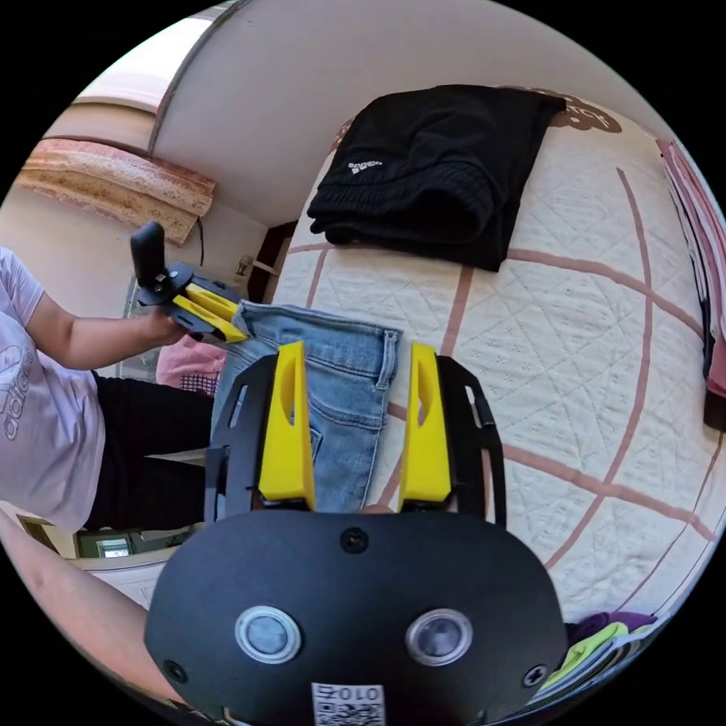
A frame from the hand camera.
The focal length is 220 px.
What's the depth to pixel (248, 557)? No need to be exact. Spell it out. Four centimetres.
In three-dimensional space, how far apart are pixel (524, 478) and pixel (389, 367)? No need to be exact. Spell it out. Fifteen centimetres.
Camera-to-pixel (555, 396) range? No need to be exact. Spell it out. Thirteen centimetres.
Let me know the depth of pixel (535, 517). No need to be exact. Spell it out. Twelve centimetres.
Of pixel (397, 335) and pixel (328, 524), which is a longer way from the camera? Pixel (397, 335).
